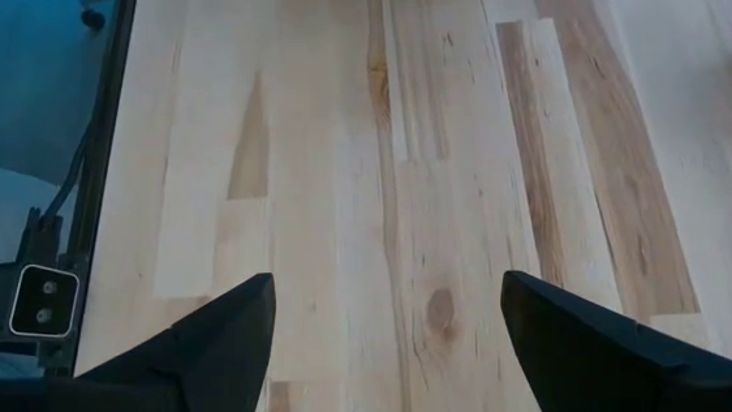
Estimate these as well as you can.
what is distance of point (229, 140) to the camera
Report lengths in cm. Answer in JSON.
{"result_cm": 33}
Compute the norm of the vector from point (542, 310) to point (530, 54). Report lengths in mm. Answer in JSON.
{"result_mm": 291}
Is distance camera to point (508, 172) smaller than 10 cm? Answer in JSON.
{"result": false}
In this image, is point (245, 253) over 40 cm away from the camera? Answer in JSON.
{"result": false}
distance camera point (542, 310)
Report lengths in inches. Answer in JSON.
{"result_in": 3}
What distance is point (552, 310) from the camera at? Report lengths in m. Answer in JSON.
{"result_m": 0.08}
